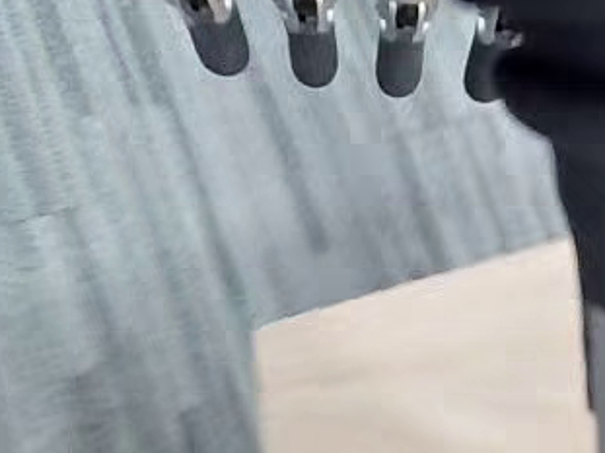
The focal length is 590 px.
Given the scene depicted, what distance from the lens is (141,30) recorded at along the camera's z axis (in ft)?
2.22

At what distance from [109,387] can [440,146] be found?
1.690ft

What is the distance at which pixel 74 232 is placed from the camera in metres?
0.60

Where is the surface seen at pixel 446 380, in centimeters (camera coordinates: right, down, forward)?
(8.5, 9.0, 34.4)

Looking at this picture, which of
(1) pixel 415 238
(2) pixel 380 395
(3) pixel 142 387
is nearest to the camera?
(2) pixel 380 395

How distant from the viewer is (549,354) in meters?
0.27

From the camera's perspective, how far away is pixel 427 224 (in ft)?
2.57

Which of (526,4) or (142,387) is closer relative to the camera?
(526,4)

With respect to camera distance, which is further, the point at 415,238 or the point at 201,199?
the point at 415,238

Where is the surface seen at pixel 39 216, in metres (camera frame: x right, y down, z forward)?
(-0.239, -0.011, 0.591)

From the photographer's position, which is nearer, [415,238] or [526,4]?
[526,4]

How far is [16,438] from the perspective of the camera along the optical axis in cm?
54.6

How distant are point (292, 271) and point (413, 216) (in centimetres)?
19.3

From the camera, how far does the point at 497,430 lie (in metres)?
0.31

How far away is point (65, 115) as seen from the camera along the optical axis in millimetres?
621

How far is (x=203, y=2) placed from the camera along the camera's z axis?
140 mm

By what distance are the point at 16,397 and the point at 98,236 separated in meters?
0.15

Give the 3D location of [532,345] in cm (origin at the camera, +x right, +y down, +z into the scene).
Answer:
(11.3, 5.8, 27.9)

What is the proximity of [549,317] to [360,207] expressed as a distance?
0.49 metres

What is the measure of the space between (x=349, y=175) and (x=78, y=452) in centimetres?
40.6

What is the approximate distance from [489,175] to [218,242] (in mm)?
425

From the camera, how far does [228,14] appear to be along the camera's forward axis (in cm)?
14.8

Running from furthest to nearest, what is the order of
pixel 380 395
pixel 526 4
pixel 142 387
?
pixel 142 387
pixel 380 395
pixel 526 4
